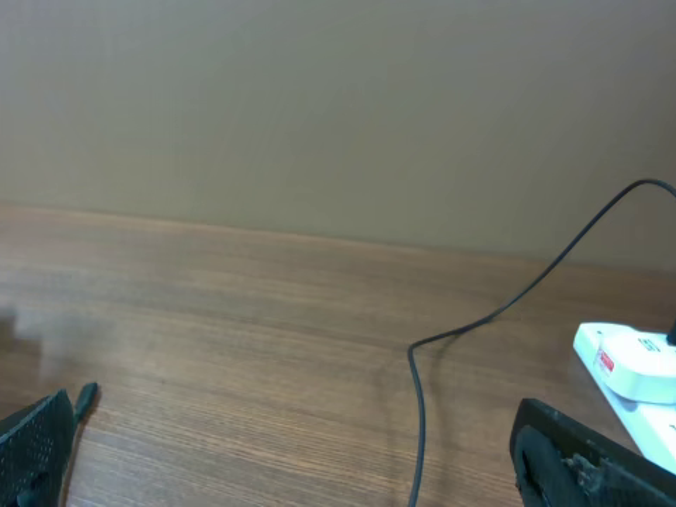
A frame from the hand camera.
Q1. Align with the white adapter located at (658,382): left or right?
Options: left | right
A1. right

